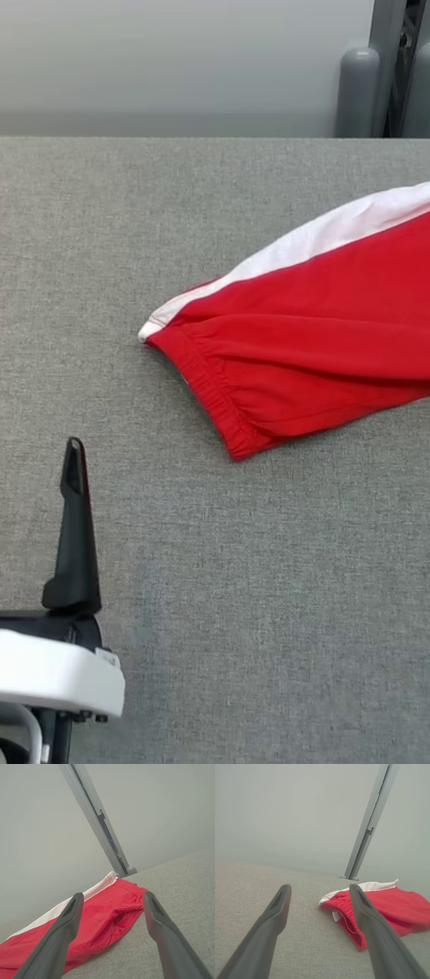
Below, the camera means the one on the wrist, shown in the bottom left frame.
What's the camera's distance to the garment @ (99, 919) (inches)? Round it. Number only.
9
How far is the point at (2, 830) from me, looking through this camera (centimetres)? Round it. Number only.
59
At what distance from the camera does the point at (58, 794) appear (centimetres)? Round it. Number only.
52
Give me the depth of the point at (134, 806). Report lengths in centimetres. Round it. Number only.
52
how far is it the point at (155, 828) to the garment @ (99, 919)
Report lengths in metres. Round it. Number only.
0.44
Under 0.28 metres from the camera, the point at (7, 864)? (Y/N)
N.
